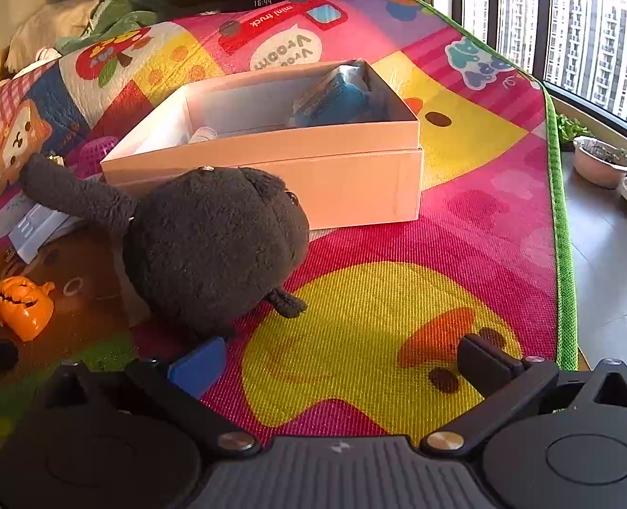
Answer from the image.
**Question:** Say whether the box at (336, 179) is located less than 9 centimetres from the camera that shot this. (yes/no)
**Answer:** no

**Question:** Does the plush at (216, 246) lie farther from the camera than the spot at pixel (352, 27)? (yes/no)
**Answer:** no

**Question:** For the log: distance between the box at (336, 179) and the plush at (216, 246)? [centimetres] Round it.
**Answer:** roughly 9 centimetres

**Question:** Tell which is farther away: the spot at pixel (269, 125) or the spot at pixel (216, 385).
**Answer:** the spot at pixel (269, 125)

